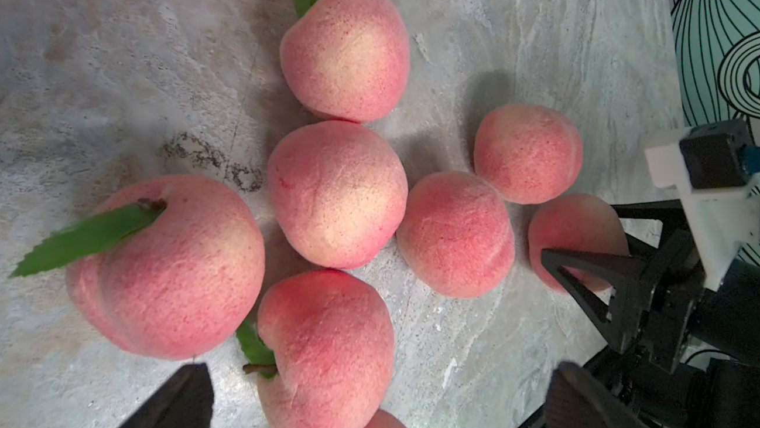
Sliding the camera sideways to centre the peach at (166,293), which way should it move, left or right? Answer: Left
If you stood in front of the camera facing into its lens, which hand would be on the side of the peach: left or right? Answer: Right
